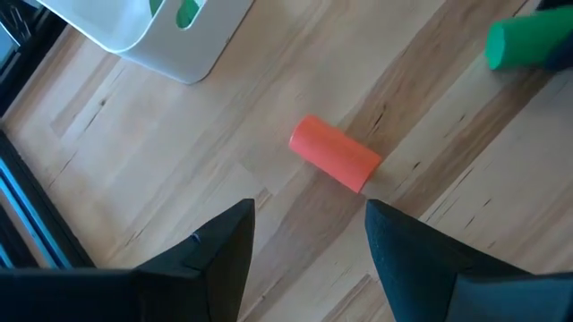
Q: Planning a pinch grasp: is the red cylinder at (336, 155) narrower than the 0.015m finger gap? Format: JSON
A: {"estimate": false}
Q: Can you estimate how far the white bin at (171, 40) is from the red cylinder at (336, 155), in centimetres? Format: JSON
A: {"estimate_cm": 14.4}
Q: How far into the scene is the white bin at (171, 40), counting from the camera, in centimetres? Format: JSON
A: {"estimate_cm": 20.8}
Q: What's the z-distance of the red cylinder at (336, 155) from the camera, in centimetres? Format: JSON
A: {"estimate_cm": 19.8}
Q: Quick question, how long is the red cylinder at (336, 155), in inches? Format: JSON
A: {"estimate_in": 2.4}
